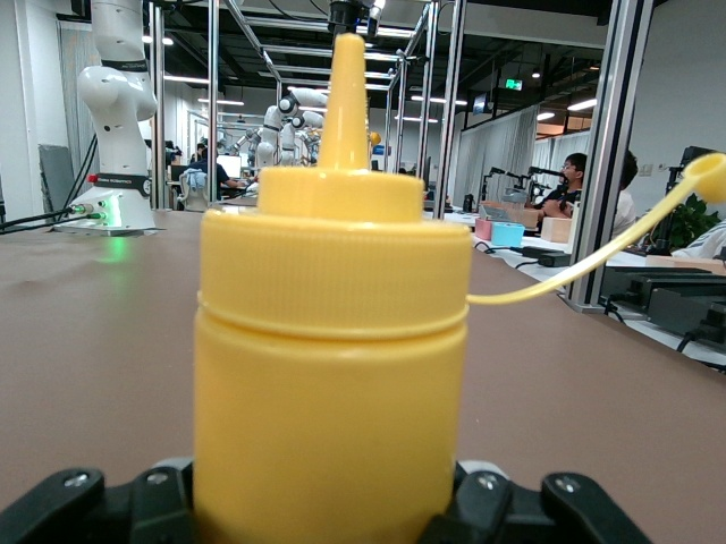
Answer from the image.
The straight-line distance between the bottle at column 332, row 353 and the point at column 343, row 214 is 2.4 centimetres.
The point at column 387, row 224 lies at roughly 7.7 centimetres from the camera.
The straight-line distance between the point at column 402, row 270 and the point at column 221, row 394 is 4.0 centimetres.
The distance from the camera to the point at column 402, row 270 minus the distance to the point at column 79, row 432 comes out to -20.6 centimetres.
